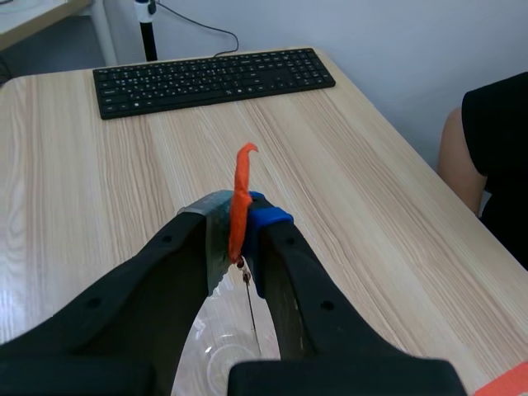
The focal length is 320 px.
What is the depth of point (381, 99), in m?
0.712
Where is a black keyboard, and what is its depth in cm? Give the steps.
Pixel: (145, 88)
Edges: (97, 95), (321, 62)
Size in pixels = √((321 − 97)² + (95 − 62)²) = 226 px
True size ≈ 40.1 cm
Distance = focal length × true size / size in pixels = 320 × 40.1 / 226 = 56.8 cm
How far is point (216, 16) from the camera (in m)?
0.712
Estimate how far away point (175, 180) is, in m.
0.431
